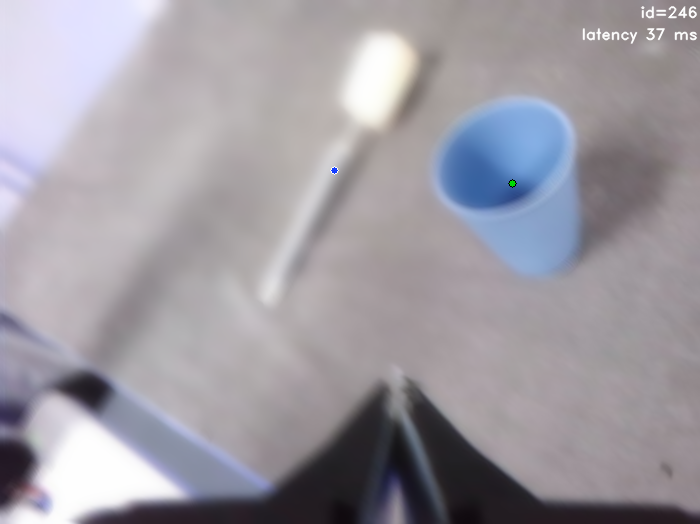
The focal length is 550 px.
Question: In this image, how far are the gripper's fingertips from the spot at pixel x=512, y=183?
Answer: Approx. 28.2 cm

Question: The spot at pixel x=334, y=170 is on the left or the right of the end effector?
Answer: Left

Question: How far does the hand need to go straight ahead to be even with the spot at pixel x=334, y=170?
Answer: Approx. 39.8 cm

